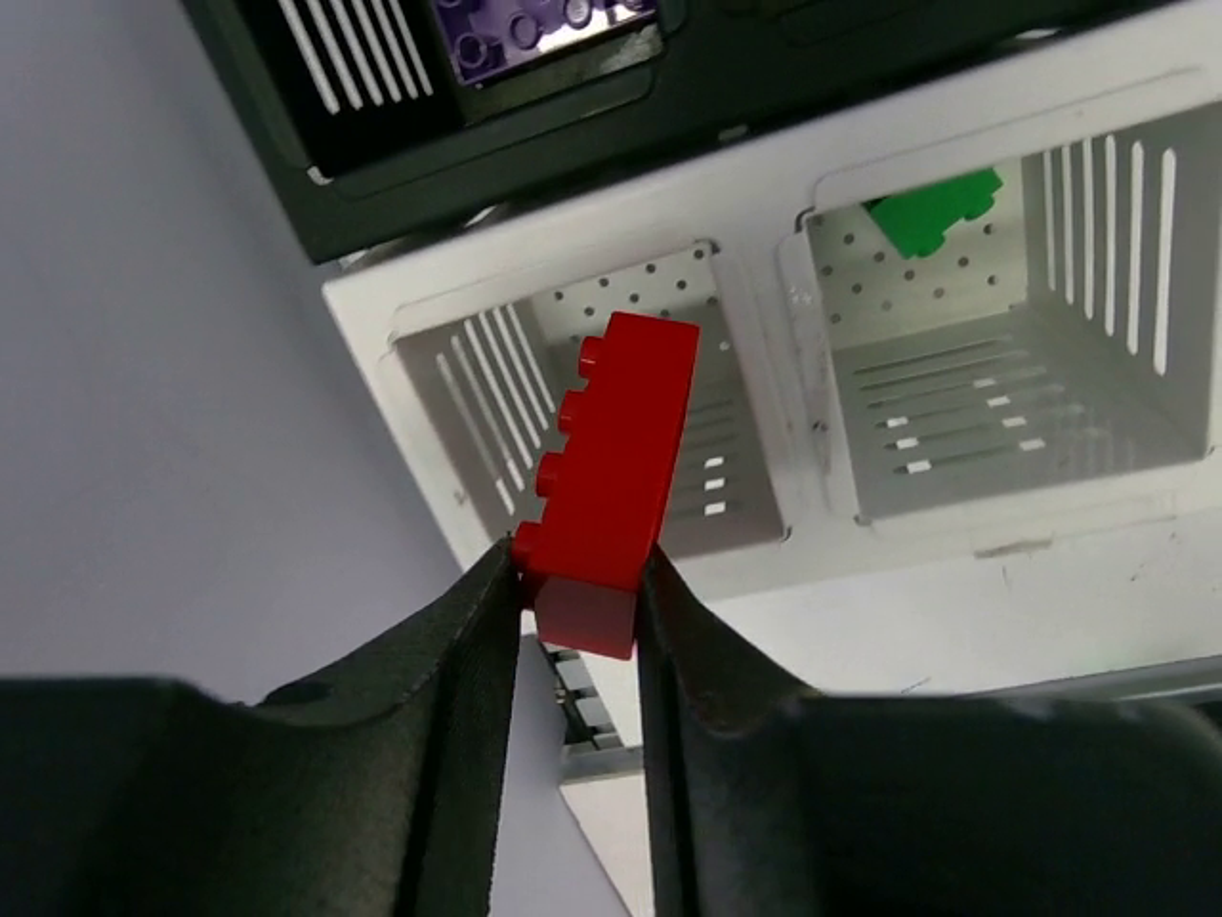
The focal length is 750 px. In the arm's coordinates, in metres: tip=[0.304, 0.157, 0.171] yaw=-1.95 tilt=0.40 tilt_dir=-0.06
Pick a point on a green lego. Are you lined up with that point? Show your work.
Green lego: at (913, 218)
Where the gripper would land: (578, 551)
Offset right in the picture ~ 0.077 m
Offset up in the picture ~ 0.048 m
Picture right, in the arm's axes = (cos(yaw), sin(yaw)) = (cos(-1.95), sin(-1.95)) = (-0.370, -0.929)
Picture up, in the arm's axes = (-sin(yaw), cos(yaw)) = (0.929, -0.370)
Move = offset right * picture right + offset up * picture up = 0.077 * (-0.370, -0.929) + 0.048 * (0.929, -0.370) = (0.016, -0.089) m
Target = tip + move = (0.304, 0.157) + (0.016, -0.089) = (0.320, 0.068) m
Distance to move = sqrt(0.016**2 + (-0.089)**2) = 0.090 m
Lined up (within 0.02 m)? 0.090 >= 0.02, so no
